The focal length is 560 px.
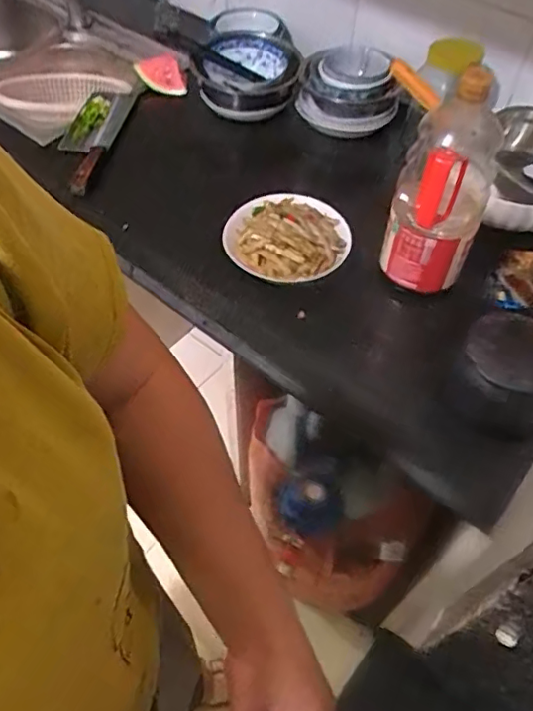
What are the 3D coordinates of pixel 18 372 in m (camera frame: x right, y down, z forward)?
(-0.099, 0.007, 0.224)

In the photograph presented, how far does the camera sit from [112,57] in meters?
1.304

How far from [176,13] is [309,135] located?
611 millimetres

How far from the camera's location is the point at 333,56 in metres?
1.090

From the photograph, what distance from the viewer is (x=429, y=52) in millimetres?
909

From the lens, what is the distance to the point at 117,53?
129.4 cm

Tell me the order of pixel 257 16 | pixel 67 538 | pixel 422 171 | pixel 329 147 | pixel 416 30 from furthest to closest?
pixel 257 16 > pixel 329 147 > pixel 416 30 > pixel 422 171 > pixel 67 538

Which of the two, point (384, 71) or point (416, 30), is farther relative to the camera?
point (384, 71)

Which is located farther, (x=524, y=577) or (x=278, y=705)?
(x=278, y=705)

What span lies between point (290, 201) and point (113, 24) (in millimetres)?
787

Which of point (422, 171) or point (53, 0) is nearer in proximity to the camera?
point (422, 171)

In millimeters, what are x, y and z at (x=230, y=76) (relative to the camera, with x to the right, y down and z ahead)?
(-70, -539, 1089)

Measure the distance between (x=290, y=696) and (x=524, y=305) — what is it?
62.8 centimetres

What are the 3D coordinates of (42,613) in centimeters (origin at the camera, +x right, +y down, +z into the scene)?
(-9.0, 10.4, 22.7)

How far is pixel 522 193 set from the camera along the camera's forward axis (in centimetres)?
79.0

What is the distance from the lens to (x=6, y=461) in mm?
214

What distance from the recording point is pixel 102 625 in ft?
0.878

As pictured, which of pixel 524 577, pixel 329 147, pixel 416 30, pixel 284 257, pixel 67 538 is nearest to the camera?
pixel 67 538

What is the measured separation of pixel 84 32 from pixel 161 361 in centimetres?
125.5

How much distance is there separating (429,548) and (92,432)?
0.680 m

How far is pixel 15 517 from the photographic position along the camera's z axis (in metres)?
0.212

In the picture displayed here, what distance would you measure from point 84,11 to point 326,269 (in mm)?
1029

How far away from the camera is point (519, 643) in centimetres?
36.7
